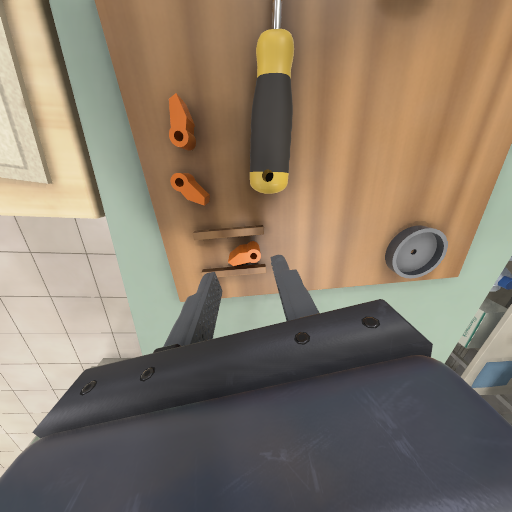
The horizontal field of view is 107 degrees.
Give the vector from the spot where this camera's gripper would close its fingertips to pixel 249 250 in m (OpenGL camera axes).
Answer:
(0.002, 0.020, -0.024)

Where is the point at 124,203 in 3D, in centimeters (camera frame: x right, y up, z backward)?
(-13.0, 5.2, -18.8)

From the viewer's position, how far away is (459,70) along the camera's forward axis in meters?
0.152

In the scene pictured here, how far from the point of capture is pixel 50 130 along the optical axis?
0.531 feet

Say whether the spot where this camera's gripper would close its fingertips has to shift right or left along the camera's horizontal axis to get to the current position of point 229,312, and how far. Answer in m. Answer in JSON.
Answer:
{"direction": "left", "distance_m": 0.026}

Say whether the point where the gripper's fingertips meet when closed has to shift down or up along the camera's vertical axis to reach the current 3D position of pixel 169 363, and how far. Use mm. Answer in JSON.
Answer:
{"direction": "down", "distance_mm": 20}

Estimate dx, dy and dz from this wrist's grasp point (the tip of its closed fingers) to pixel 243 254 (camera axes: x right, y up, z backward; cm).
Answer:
(-0.3, 1.7, -2.5)

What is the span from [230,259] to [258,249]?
0.029 m

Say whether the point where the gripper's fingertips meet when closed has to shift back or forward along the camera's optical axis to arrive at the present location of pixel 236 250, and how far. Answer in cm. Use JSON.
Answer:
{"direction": "forward", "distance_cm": 3.8}

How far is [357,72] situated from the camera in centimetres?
14.9

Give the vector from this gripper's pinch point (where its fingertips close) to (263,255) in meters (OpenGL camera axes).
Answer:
(0.017, 0.016, -0.052)

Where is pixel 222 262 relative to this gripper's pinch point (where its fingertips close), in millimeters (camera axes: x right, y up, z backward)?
(-28, 8, -53)

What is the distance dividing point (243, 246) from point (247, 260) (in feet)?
0.063

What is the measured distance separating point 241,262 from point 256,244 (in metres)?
0.025

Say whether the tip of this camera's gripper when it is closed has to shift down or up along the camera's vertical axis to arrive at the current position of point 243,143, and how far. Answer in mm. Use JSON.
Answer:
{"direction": "up", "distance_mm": 113}

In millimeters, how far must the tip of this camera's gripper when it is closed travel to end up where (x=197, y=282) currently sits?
86

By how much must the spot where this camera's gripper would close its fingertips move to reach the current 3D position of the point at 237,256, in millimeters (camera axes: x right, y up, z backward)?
(-9, 15, -26)

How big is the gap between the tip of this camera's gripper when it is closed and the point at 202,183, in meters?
0.094

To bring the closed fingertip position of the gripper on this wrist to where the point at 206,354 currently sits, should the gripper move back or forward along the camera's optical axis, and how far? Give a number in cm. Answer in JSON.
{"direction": "back", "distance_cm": 9.4}

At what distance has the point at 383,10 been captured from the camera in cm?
13.6
